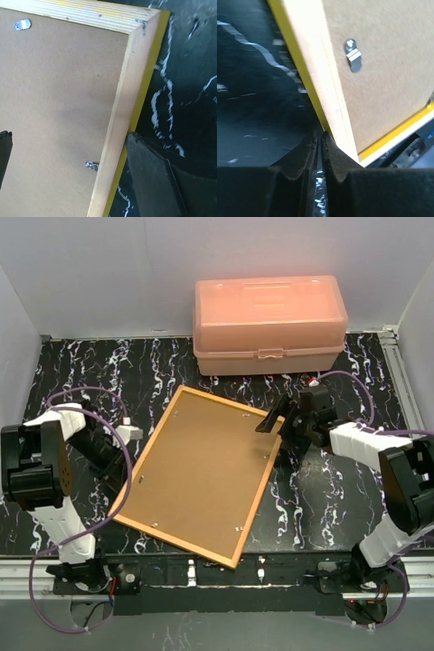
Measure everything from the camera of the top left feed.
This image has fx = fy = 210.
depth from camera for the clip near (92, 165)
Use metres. 0.192
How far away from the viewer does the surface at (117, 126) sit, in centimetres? 16.4
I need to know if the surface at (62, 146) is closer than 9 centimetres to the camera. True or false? False.
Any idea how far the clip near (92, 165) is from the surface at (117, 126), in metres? 0.053
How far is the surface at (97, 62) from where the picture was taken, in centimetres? 15.7
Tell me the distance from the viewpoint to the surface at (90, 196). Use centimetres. 21.0
